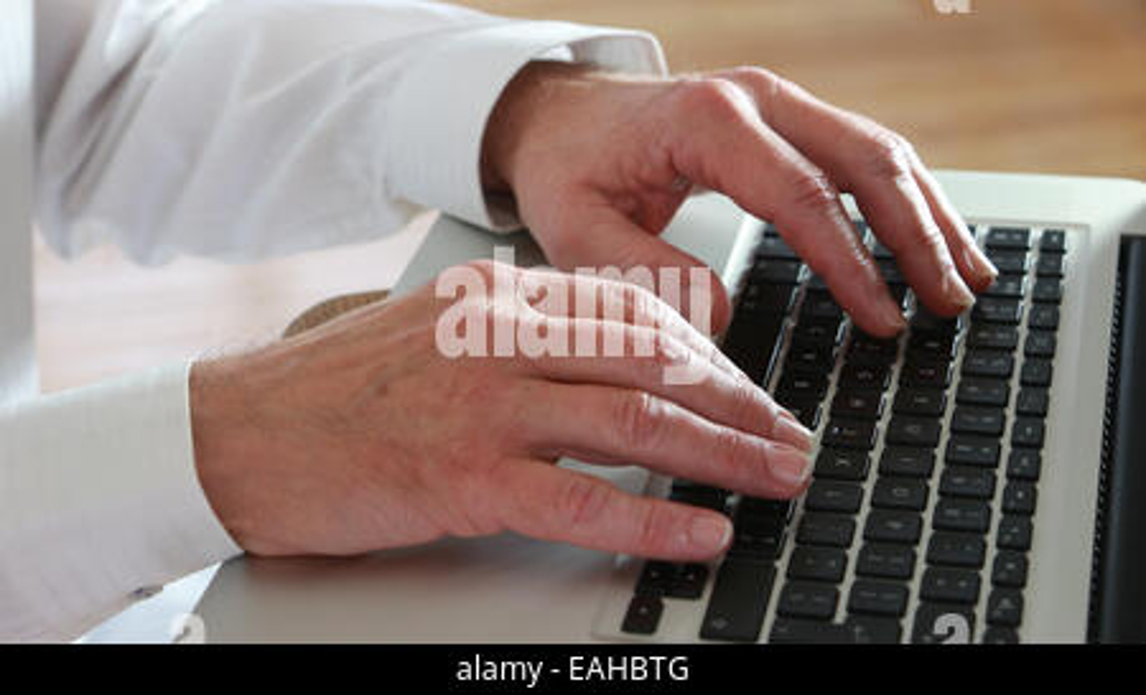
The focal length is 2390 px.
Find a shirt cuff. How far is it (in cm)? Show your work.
Pixel: (472, 98)
Endpoints: (390, 174), (637, 31)
Apparent size = √((637 − 390)² + (174 − 31)²) = 285 px
Real size ≈ 11.0 cm
Depth = focal length × real size / apparent size = 2390 × 11.0 / 285 = 92.2 cm
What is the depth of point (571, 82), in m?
0.916
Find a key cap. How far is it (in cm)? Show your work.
Pixel: (739, 602)
Endpoints: (719, 637), (757, 563)
Apparent size = √((757 − 719)² + (637 − 563)²) = 83 px
Real size ≈ 2.4 cm
Depth = focal length × real size / apparent size = 2390 × 2.4 / 83 = 69.1 cm
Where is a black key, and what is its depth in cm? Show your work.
Pixel: (836, 632)
Endpoints: (770, 635), (897, 632)
Apparent size = √((897 − 770)² + (635 − 632)²) = 127 px
Real size ≈ 3.6 cm
Depth = focal length × real size / apparent size = 2390 × 3.6 / 127 = 67.7 cm
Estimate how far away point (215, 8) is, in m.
1.001
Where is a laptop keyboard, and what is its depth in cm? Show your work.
Pixel: (882, 462)
Endpoints: (770, 640), (1035, 232)
Apparent size = √((1035 − 770)² + (640 − 232)²) = 487 px
Real size ≈ 14.9 cm
Depth = focal length × real size / apparent size = 2390 × 14.9 / 487 = 73.1 cm
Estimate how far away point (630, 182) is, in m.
0.869
